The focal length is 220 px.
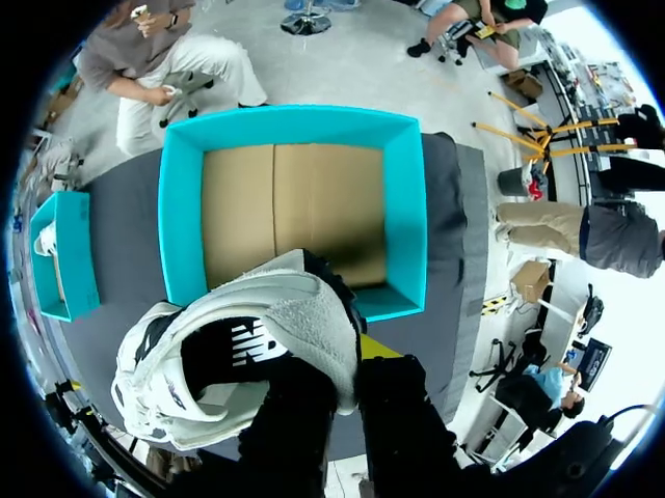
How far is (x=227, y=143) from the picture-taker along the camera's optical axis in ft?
0.991

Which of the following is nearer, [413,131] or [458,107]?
[413,131]

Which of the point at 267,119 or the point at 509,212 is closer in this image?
the point at 267,119

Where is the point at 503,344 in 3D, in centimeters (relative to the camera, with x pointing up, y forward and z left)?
(-95.8, 175.8, -164.6)

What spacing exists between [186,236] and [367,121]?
33.2cm

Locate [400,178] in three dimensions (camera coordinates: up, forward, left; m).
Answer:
(0.129, 0.346, -0.087)

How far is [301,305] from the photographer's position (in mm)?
80

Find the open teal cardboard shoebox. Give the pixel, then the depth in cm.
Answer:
(405,208), 33.9 cm

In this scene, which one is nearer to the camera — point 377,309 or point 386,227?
point 377,309

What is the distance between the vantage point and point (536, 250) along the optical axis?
1.307 metres

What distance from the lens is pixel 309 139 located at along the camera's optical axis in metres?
0.343

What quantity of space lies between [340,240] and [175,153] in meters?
0.327

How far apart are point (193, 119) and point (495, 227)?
1.892 metres

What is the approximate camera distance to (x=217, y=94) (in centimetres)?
87.7

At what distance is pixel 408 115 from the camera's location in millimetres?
1188

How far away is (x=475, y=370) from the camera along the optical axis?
1.698 meters

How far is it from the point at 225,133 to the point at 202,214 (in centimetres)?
15.8

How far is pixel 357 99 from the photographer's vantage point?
1.100m
